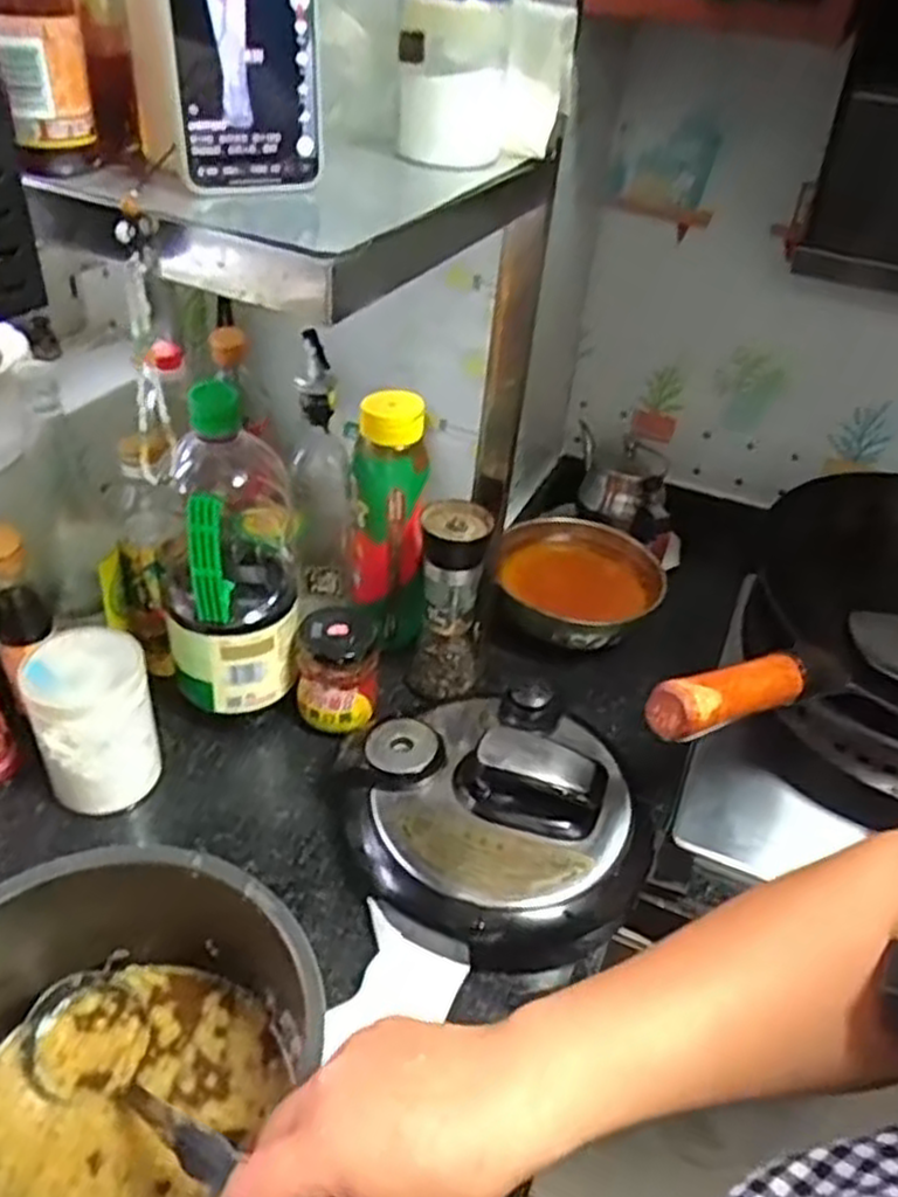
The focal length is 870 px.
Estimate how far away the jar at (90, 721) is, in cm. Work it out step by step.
Edge pixels: (73, 628), (106, 816)
Real span ≈ 14.6 cm
Span in pixels = √((106 - 73)² + (816 - 628)²) = 191 px
Depth = focal length · real span / span in pixels = 870 · 14.6 / 191 = 66.5 cm
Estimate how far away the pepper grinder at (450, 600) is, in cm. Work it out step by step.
Edge pixels: (460, 500), (441, 701)
Real span ≈ 17.6 cm
Span in pixels = √((460 - 441)² + (701 - 500)²) = 202 px
Depth = focal length · real span / span in pixels = 870 · 17.6 / 202 = 75.8 cm
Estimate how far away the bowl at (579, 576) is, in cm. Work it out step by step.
Edge pixels: (493, 581), (666, 581)
Real span ≈ 17.5 cm
Span in pixels = 666 - 493 = 173 px
Depth = focal length · real span / span in pixels = 870 · 17.5 / 173 = 88.0 cm
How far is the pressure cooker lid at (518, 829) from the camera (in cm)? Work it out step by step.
Edge pixels: (346, 835), (654, 835)
Real span ≈ 23.2 cm
Span in pixels = 654 - 346 = 308 px
Depth = focal length · real span / span in pixels = 870 · 23.2 / 308 = 65.5 cm
